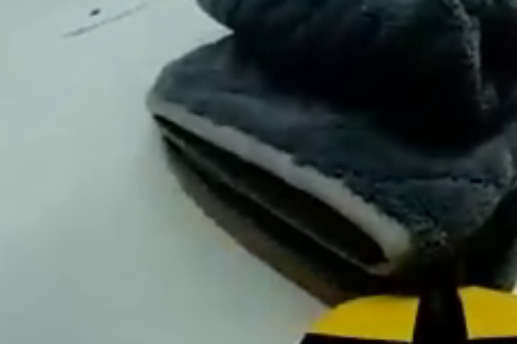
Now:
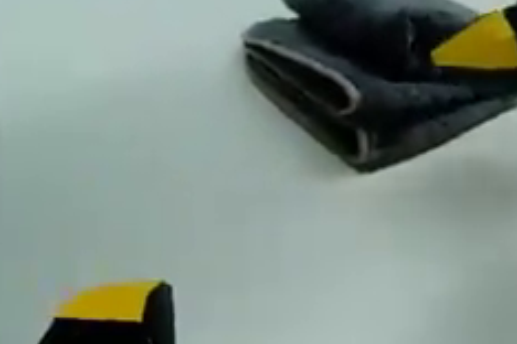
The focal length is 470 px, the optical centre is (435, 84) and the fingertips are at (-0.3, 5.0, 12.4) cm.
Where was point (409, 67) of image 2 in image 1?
[484, 108]
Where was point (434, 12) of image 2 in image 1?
out of view
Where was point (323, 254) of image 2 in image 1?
out of view
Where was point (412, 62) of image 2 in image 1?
[485, 97]
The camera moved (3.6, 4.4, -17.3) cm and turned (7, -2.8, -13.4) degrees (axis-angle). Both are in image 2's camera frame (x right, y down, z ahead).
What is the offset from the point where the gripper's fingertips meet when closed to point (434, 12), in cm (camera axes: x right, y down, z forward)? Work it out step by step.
Same point in image 1: out of view, so can't triangulate
Estimated depth ≈ 31.2 cm
Right of the camera = (x − centre x) × depth / focal length = (434 − 435) × 31.2 / 470 = -0.1 cm
Down from the camera = (y − centre y) × depth / focal length = (12 − 84) × 31.2 / 470 = -4.8 cm
From the fingertips = (right, down, depth) − fingertips = (-0.1, -4.8, 31.2) − (-0.3, 5.0, 12.4) = (0.2, -9.8, 18.8) cm
Between the fingers? no
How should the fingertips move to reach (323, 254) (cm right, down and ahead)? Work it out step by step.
Same point in image 1: out of view, so can't triangulate
Estimated depth ≈ 19.9 cm
Right of the camera ≈ -5.1 cm
Down from the camera ≈ 7.7 cm
From the fingertips = (right, down, depth) − fingertips = (-5.1, 7.7, 19.9) − (-0.3, 5.0, 12.4) = (-4.8, 2.7, 7.5) cm
Between the fingers? no
